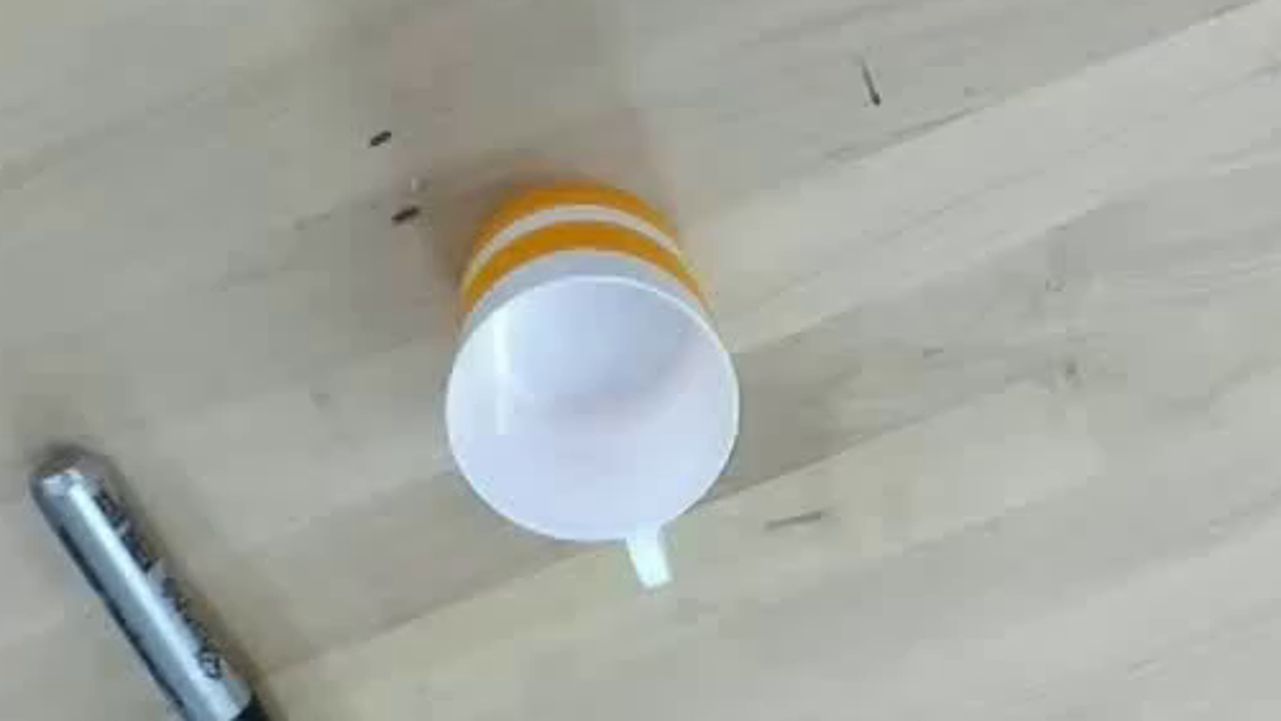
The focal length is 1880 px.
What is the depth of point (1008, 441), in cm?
58.8
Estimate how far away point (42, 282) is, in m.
0.510
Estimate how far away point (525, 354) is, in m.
0.470
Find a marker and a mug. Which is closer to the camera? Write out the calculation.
Marker: at (95, 525), depth ~ 52.8 cm
Mug: at (597, 379), depth ~ 47.6 cm
Depths: 47.6 < 52.8
Closer to the camera: mug
